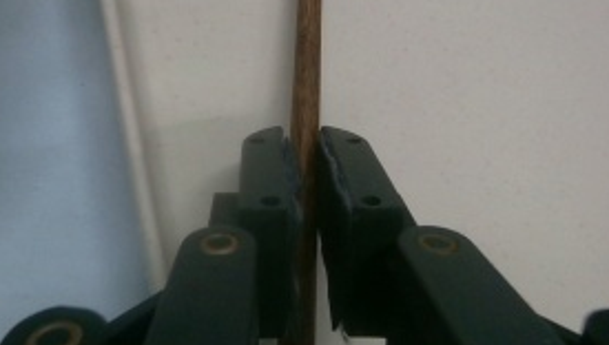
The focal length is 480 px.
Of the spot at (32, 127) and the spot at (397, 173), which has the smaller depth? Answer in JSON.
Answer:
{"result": "spot at (32, 127)"}
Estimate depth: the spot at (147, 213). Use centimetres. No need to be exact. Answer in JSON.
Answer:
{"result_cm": 10}
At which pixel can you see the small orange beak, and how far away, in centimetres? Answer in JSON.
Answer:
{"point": null, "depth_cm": null}
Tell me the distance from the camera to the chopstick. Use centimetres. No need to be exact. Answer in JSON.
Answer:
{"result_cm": 13}
